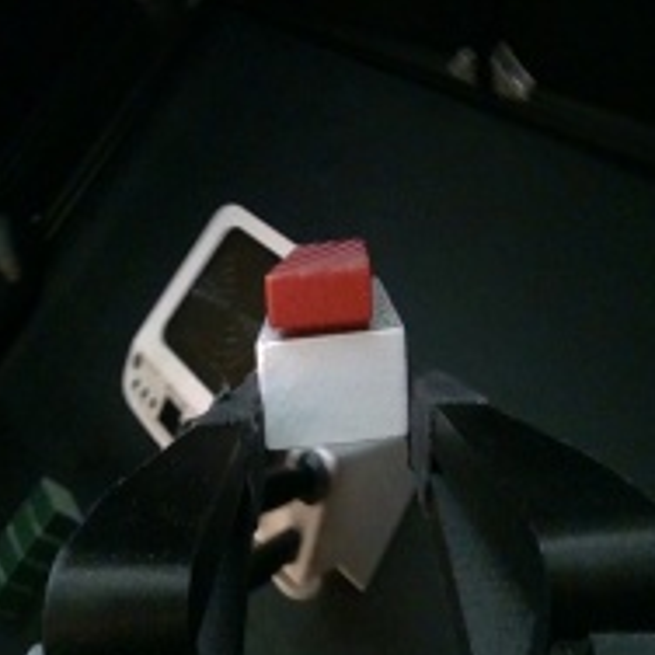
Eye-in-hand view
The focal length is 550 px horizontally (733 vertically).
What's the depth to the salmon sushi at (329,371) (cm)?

Somewhere near 12.9 centimeters.

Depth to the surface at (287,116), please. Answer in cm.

61.9 centimeters from the camera.

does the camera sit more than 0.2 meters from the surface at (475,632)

No

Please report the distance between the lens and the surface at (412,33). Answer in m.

Somewhere near 0.549 meters.

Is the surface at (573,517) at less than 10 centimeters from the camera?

Yes

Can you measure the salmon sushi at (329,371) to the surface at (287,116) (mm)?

My estimate is 527 millimeters.

